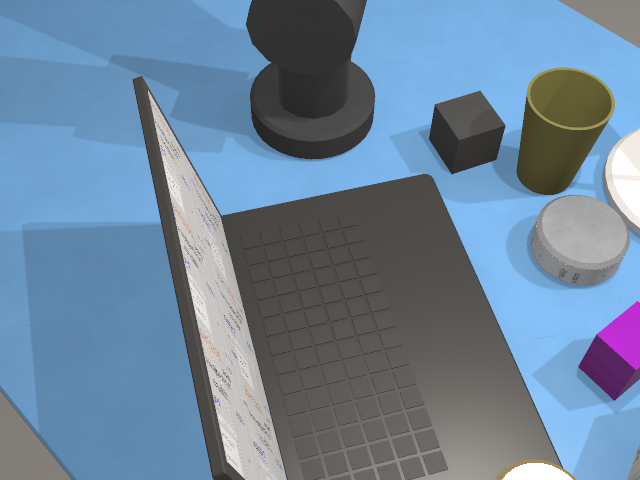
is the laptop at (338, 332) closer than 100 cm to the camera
Yes
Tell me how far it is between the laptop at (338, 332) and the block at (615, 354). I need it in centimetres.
I get 22.8 cm.
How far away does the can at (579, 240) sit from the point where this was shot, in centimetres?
76.5 cm, roughly.
